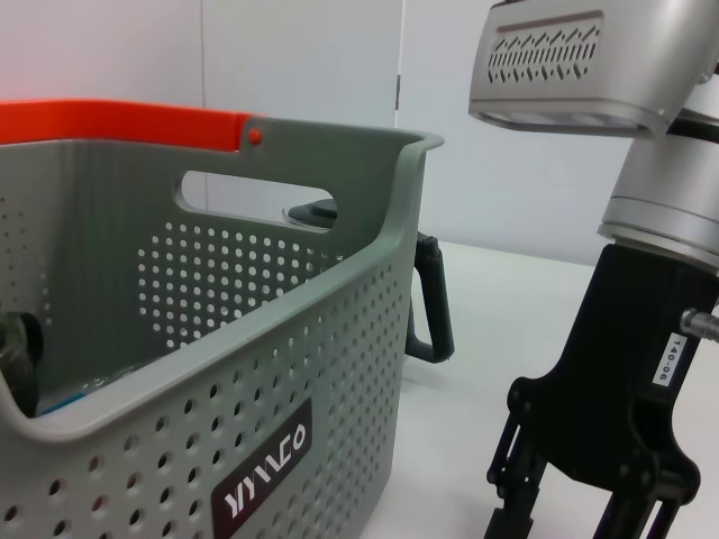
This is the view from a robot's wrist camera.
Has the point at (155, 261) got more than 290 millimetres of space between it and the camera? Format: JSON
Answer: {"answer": true}
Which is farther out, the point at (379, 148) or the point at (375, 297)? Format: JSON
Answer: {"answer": "point at (379, 148)"}
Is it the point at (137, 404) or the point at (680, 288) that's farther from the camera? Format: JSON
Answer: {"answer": "point at (680, 288)"}
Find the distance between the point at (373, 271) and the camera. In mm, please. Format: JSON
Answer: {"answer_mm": 280}
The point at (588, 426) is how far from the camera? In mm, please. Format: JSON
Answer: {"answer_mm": 268}
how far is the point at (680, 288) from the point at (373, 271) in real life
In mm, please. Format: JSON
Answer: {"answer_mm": 114}
